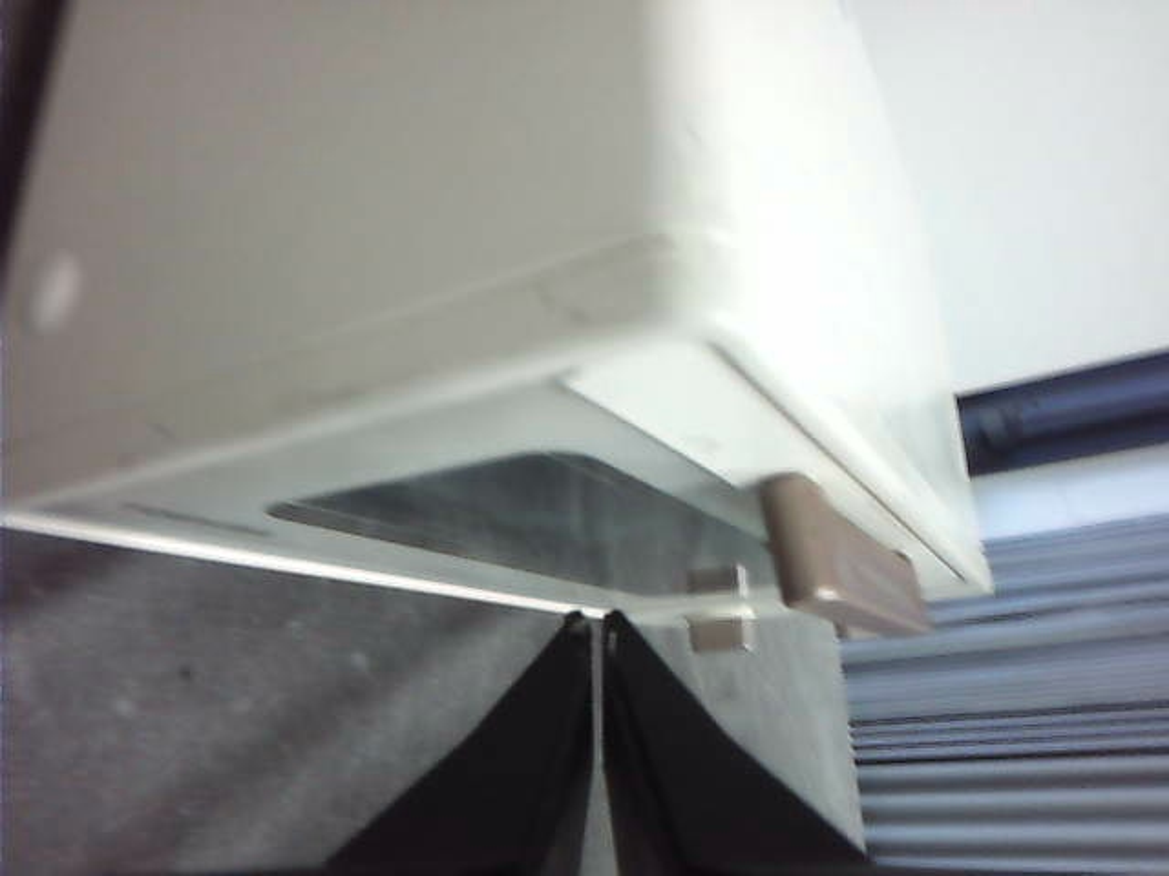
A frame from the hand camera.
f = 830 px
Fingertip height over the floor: 171 mm.
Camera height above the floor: 231 mm.
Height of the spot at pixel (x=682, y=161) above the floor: 198 mm.
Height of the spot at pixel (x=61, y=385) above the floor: 60 mm.
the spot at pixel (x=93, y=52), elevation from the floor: 44 mm.
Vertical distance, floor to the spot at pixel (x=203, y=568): 0 mm.
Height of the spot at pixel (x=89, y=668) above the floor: 0 mm.
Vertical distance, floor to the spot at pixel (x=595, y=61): 187 mm.
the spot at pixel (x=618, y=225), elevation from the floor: 189 mm.
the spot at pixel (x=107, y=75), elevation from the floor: 53 mm.
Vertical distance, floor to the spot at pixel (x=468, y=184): 164 mm.
